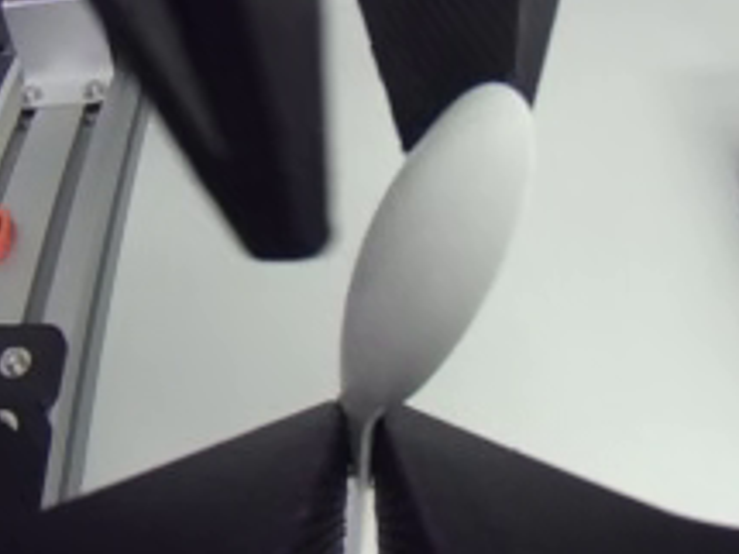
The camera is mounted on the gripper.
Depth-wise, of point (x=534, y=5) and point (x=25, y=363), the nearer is point (x=534, y=5).
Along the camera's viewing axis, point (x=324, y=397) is 33.9 cm out.
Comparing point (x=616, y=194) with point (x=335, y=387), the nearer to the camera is point (x=335, y=387).
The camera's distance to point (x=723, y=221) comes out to 40.3 cm.
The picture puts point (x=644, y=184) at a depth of 42.2 cm.
